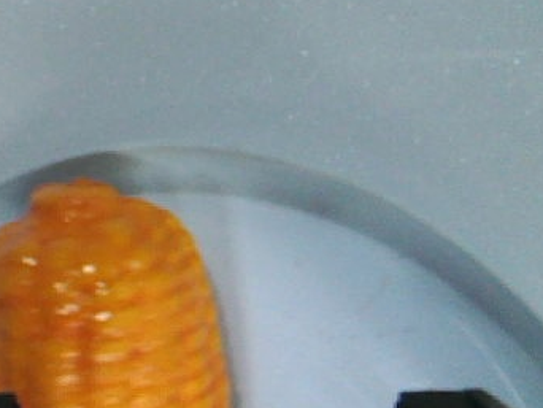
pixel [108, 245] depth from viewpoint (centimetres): 14.0
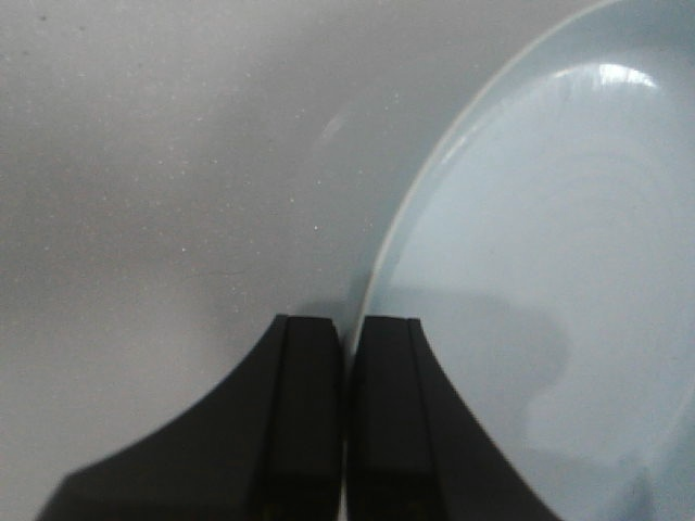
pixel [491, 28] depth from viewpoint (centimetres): 16.8
